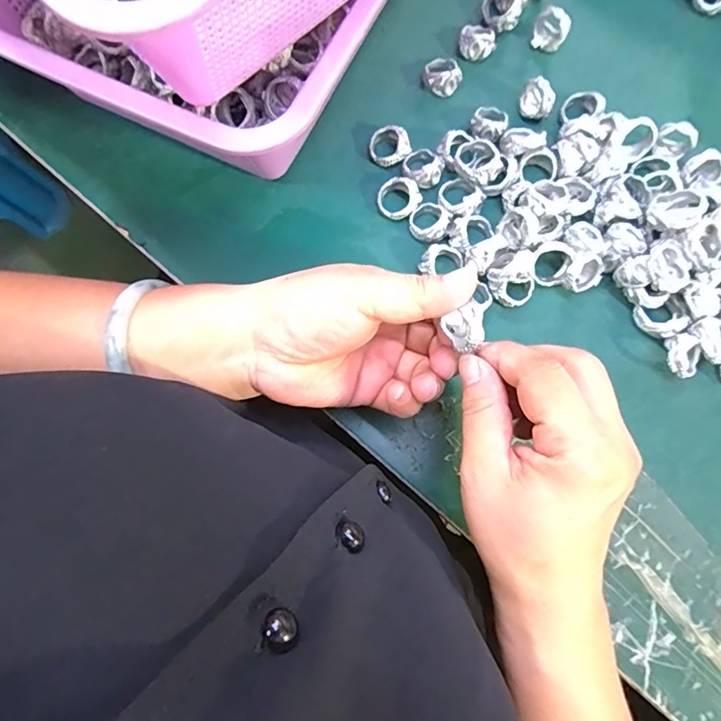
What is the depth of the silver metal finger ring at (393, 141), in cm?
33.1
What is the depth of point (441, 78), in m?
0.336
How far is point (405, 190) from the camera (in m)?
0.320
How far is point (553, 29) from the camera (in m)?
0.339
